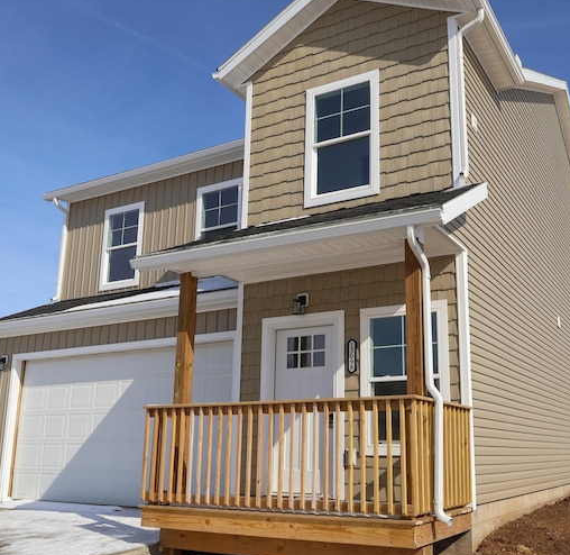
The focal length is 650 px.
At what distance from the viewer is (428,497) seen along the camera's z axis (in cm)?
534

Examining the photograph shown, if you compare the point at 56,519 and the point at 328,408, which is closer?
the point at 328,408

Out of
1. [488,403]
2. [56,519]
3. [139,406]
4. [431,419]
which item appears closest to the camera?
[431,419]

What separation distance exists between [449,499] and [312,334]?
8.53 ft

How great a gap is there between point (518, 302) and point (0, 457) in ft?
28.4

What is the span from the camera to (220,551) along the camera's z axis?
6.21m

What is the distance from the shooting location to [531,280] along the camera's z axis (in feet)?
31.2

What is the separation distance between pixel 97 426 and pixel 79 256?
368 centimetres

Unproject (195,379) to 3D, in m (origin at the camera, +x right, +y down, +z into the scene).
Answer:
(-1.27, 1.45, 9.30)

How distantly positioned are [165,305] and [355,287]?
3470 millimetres

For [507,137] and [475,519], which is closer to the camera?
[475,519]

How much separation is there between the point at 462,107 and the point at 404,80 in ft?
2.82

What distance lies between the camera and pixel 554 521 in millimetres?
7603

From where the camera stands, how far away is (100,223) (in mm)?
12487

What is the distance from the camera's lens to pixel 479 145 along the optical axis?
25.7ft

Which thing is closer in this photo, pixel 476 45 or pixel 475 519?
pixel 475 519

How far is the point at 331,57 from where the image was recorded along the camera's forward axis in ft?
27.4

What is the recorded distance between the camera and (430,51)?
24.9ft

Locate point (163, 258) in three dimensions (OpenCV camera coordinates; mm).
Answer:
(-1342, -203, 7210)

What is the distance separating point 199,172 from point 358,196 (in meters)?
4.53

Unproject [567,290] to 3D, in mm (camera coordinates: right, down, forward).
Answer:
(5233, 240, 12114)

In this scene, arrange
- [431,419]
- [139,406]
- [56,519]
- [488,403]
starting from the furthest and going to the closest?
[139,406] → [56,519] → [488,403] → [431,419]

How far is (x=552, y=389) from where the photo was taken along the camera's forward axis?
10.1 metres
